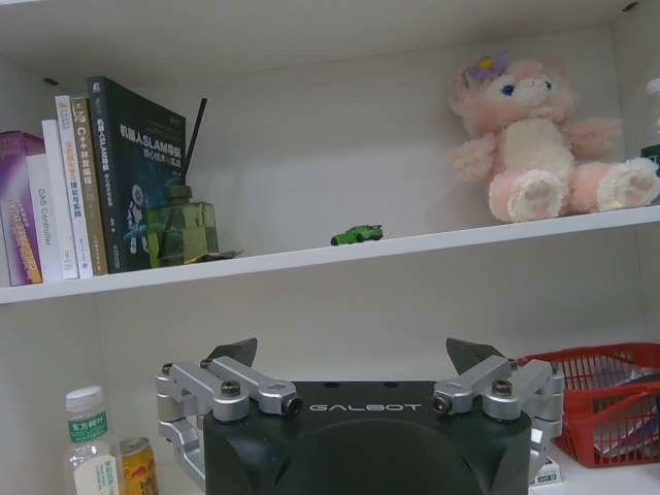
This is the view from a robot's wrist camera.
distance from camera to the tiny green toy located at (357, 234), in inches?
21.9 inches
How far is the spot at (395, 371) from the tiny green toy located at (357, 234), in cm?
29.2 centimetres
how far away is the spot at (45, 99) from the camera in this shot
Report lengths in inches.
25.5 inches
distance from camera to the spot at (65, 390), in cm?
61.4 centimetres
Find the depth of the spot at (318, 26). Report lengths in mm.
588 millimetres
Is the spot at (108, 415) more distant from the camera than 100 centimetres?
No
